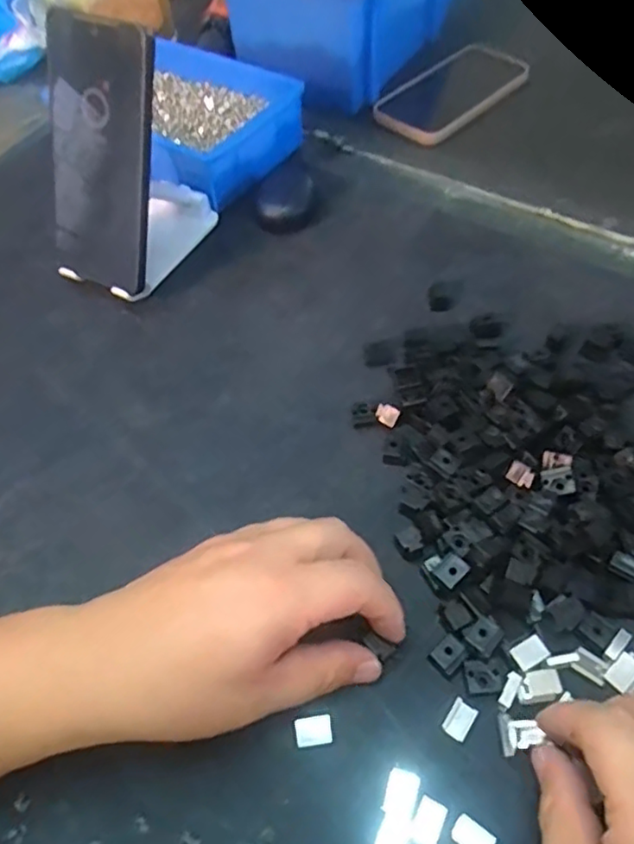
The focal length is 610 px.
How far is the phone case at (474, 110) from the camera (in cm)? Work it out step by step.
Opposite edges: (392, 132), (511, 56)
True size: about 13.7 cm
Size in pixels = sqrt((511 - 392)^2 + (132 - 56)^2) = 141 px
Distance = focal length * true size / size in pixels = 610 * 13.7 / 141 = 59.3 cm
